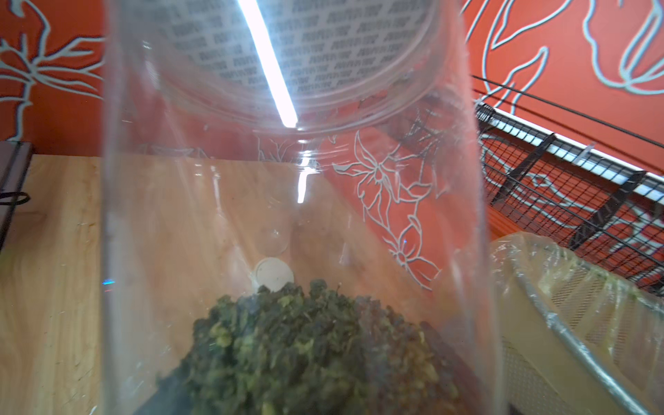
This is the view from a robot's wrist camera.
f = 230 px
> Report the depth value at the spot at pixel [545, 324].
It's 17.6 cm away.
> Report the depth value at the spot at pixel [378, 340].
It's 8.1 cm away.
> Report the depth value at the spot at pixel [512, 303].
It's 20.3 cm away.
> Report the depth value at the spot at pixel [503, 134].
It's 47.4 cm away.
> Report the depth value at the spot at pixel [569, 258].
It's 29.3 cm away.
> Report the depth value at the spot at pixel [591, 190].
It's 39.6 cm away.
